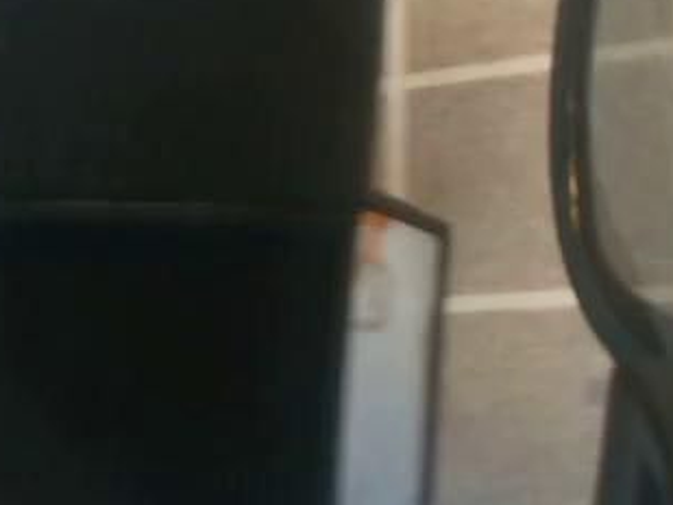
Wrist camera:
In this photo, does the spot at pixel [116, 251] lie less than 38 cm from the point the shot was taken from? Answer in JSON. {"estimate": true}
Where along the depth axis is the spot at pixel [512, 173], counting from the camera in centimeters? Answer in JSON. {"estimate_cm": 22.2}
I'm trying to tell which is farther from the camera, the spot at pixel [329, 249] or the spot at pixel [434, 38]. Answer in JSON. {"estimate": "spot at pixel [434, 38]"}
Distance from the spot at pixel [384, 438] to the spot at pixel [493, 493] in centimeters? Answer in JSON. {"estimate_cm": 2.4}
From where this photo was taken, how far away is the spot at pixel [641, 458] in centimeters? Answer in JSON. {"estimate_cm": 11.7}
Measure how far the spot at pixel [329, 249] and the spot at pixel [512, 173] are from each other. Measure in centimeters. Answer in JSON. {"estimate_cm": 4.2}
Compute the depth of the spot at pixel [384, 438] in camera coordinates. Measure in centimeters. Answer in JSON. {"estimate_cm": 20.2}
